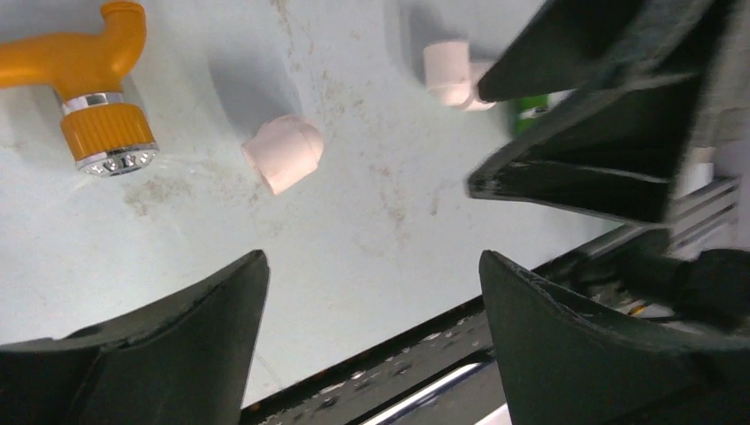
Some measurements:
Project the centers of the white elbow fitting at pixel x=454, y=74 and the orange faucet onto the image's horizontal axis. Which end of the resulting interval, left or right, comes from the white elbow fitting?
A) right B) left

A

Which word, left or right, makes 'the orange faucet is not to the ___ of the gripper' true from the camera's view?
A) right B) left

A

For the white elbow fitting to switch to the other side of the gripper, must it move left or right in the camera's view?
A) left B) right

A

